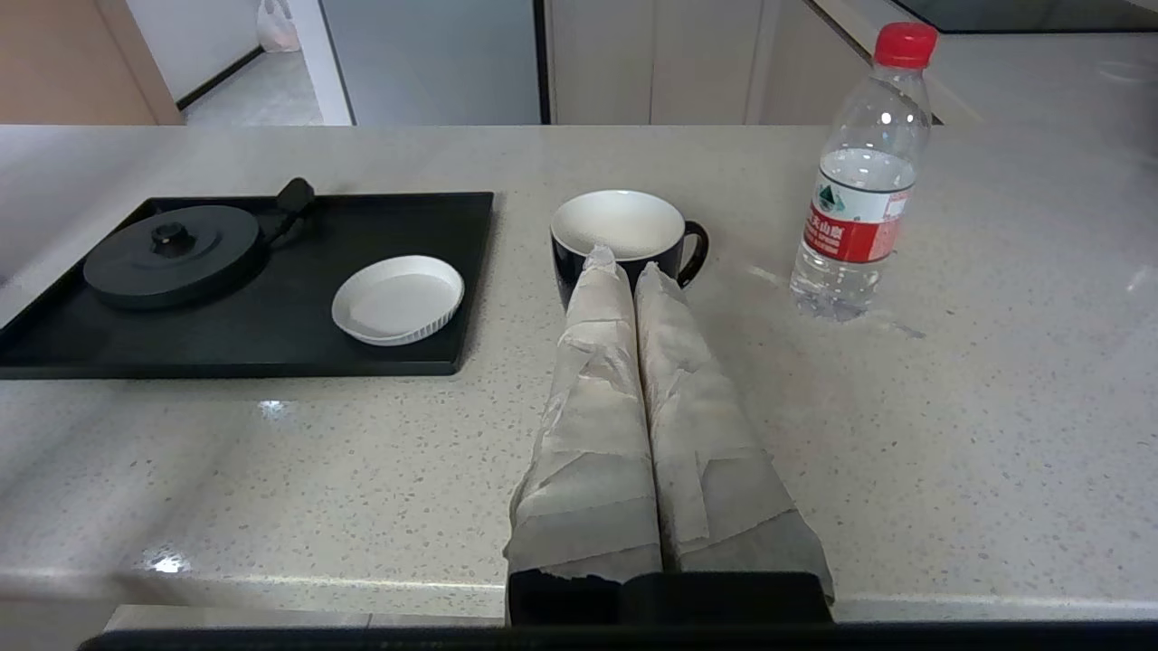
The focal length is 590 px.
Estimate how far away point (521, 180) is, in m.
0.61
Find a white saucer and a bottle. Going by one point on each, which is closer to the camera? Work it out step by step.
White saucer: pixel (395, 301), depth ≈ 47.4 cm
Bottle: pixel (878, 138), depth ≈ 36.6 cm
Comparison: 36.6 < 47.4
Answer: bottle
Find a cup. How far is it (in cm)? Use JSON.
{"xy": [625, 220], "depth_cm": 45.3}
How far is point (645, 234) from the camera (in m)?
0.45
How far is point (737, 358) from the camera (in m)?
0.43
